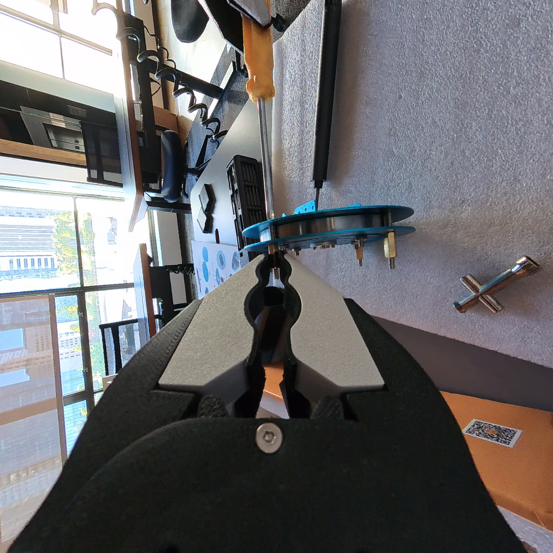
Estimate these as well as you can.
How far does pixel column 32, row 5 lie from the point of view of this shot?
Options: 9.3 ft | 6.1 ft | 14.3 ft
9.3 ft
Camera distance of pixel column 5, row 1?
Options: 17.6 ft | 8.8 ft
8.8 ft
Depth of pixel column 51, row 460 from the viewer?
Options: 8.0 ft | 2.6 ft | 1.5 ft | 4.6 ft
8.0 ft
quick check: pixel column 381, row 71 or pixel column 455, row 199 closer to cam?
Options: pixel column 455, row 199 | pixel column 381, row 71
pixel column 455, row 199
